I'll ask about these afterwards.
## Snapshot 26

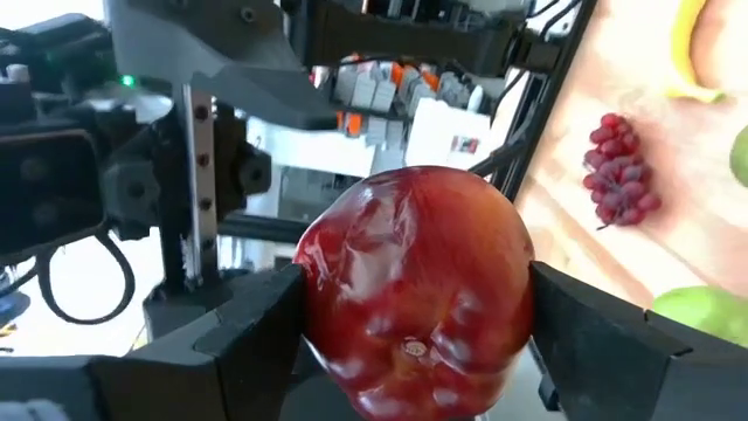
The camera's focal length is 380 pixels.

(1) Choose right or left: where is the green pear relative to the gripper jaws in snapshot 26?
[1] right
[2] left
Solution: 1
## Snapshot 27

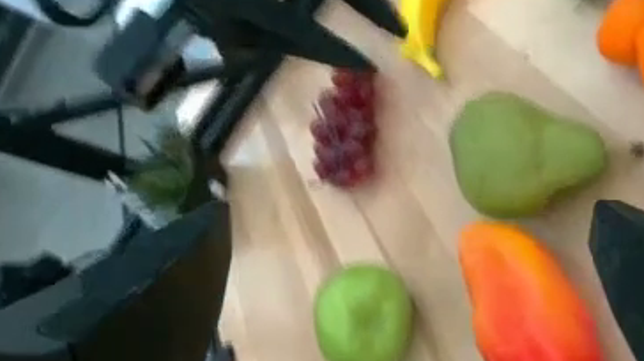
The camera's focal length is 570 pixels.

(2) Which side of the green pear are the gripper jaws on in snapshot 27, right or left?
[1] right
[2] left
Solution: 2
